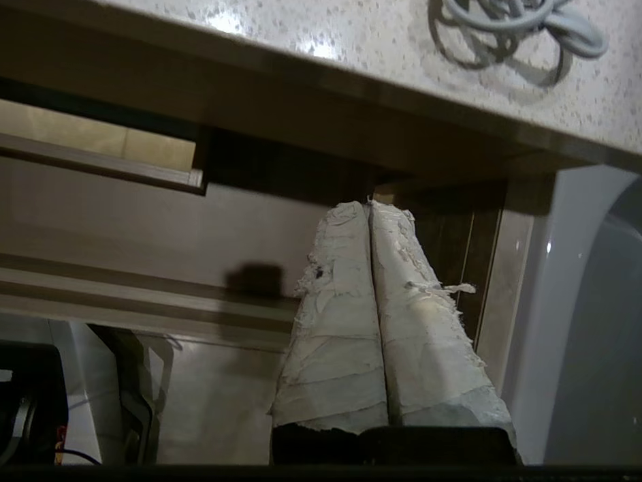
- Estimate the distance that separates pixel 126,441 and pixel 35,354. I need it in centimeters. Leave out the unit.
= 25
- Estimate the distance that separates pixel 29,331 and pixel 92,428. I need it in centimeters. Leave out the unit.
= 20
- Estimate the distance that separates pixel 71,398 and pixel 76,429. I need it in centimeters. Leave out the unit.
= 6
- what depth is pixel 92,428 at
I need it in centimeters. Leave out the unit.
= 75
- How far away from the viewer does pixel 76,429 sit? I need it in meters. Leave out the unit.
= 0.75
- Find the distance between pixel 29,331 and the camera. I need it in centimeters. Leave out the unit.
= 73
